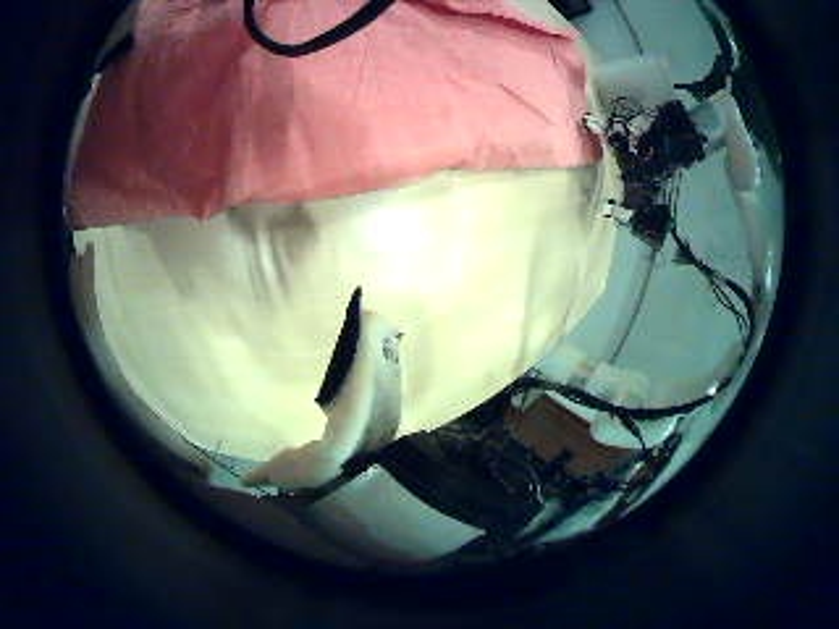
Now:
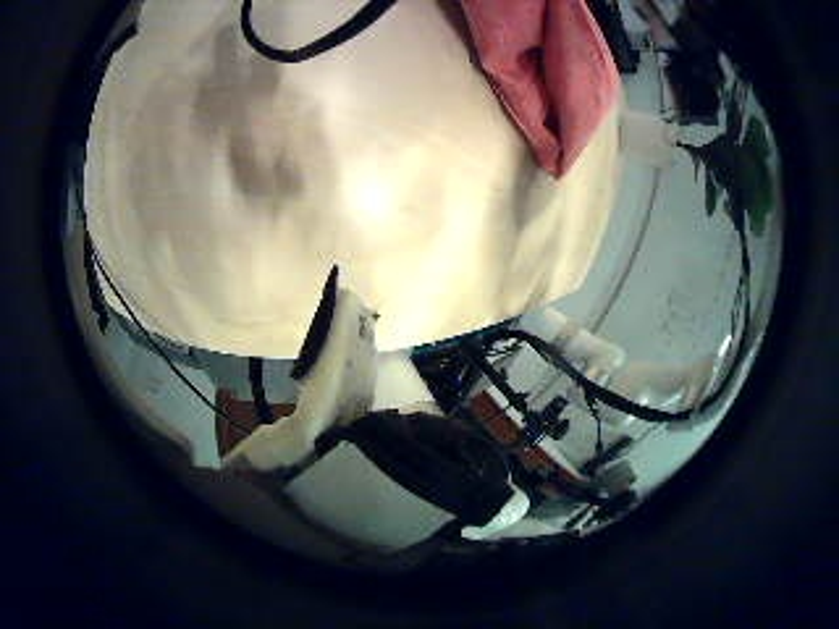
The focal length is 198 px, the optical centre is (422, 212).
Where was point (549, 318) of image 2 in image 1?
[564, 359]
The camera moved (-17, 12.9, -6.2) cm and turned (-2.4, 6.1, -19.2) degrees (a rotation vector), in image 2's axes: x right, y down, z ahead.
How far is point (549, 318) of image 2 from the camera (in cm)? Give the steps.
Match in image 1: (564, 359)
Lens distortion: too large to triangulate
Depth ≈ 42.3 cm
